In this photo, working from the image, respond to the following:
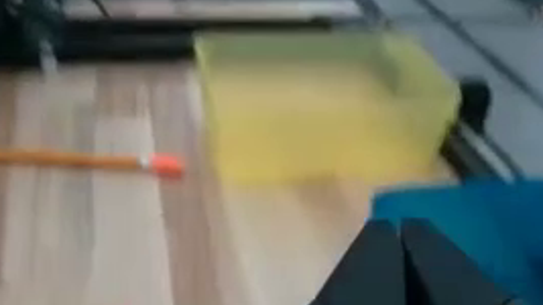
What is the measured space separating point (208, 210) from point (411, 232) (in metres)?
0.36

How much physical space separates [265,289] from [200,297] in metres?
0.04

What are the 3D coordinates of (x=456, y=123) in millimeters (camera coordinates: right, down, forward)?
(156, -25, 544)

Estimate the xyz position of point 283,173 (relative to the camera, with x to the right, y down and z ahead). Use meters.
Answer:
(0.010, 0.015, 0.478)

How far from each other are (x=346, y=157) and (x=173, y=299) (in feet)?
0.57

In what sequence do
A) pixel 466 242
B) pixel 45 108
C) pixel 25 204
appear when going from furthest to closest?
1. pixel 45 108
2. pixel 25 204
3. pixel 466 242

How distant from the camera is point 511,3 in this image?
11.752 feet

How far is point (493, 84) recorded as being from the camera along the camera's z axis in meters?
2.66

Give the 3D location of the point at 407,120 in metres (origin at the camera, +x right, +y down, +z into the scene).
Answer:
(0.100, -0.023, 0.477)

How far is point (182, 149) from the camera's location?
512 mm

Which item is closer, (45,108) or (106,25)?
(45,108)

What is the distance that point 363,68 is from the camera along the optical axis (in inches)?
23.09

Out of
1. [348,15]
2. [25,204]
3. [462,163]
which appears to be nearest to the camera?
[25,204]

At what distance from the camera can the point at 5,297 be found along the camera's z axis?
36.9 centimetres

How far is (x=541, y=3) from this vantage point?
11.866ft

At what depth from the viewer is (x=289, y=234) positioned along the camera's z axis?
432mm

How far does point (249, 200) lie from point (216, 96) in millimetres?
75

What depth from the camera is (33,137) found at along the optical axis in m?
0.51

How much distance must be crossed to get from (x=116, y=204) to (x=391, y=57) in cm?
27.2

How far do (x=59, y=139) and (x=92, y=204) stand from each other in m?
0.09

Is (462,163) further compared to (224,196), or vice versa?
(462,163)

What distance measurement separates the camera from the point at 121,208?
44.5cm

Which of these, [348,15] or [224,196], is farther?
[348,15]
